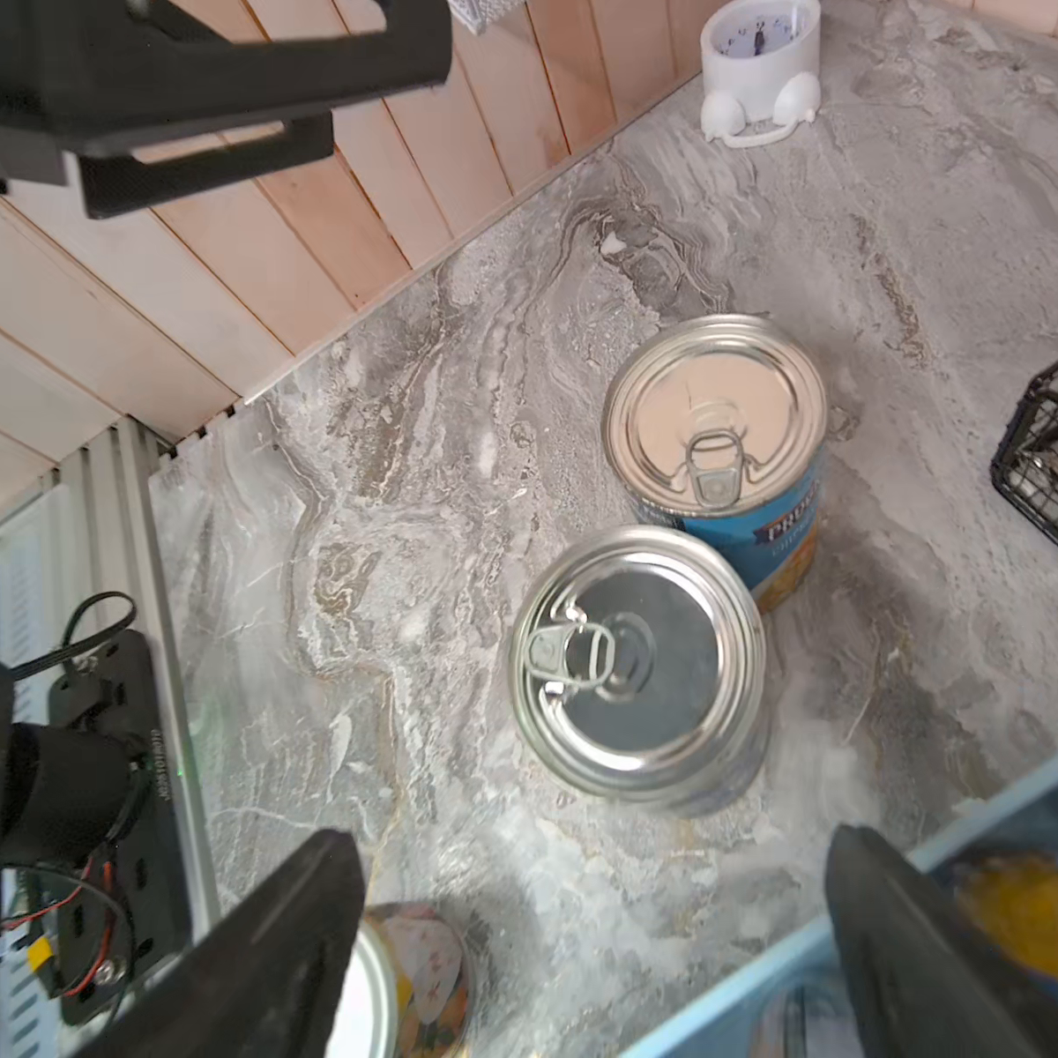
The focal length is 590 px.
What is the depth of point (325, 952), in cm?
8.3
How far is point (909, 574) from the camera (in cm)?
28.6
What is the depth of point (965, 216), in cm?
36.5
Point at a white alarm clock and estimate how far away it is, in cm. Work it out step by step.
Location: (759, 38)
Endpoints: (703, 73), (817, 73)
Size in pixels = 817 - 703 = 114 px
Actual size ≈ 8.3 cm
Distance = focal length · actual size / size in pixels = 590 · 8.3 / 114 = 43.0 cm
